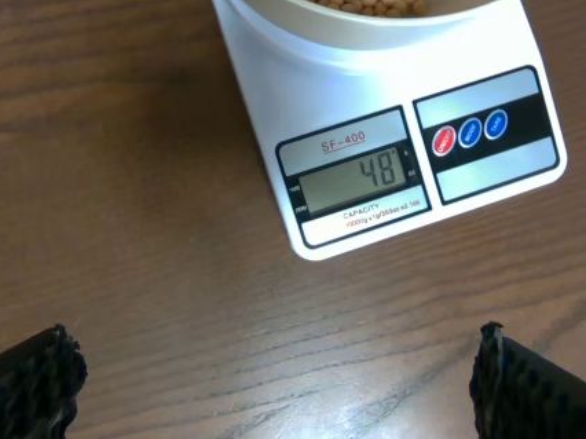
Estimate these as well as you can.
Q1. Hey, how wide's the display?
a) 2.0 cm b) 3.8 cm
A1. a)

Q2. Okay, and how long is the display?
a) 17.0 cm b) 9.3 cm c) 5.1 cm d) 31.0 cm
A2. c)

